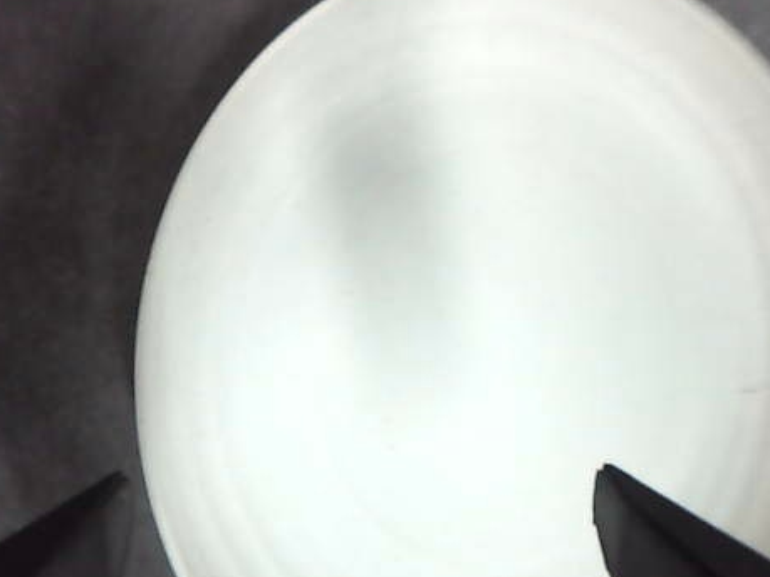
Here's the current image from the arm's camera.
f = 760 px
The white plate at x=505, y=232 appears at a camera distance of 20.7 cm.
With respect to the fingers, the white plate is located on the right.
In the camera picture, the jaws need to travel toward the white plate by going up.
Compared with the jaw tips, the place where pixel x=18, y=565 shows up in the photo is lower.
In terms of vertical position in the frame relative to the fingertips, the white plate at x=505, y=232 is further up.
